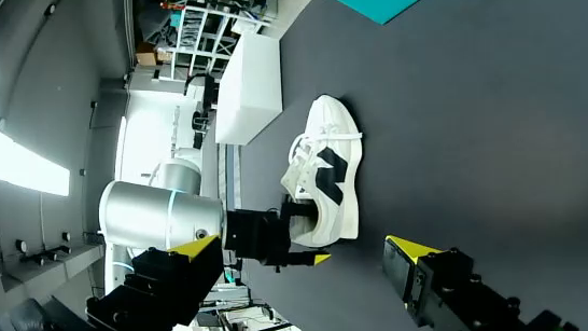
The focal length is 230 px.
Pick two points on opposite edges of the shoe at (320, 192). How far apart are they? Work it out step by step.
True size ≈ 28.3 cm
Edges: (318, 246), (324, 95)
Size in pixels = √((324 - 318)² + (246 - 95)²) = 151 px
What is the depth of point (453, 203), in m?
0.248
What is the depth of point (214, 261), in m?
0.102
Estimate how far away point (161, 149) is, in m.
4.064
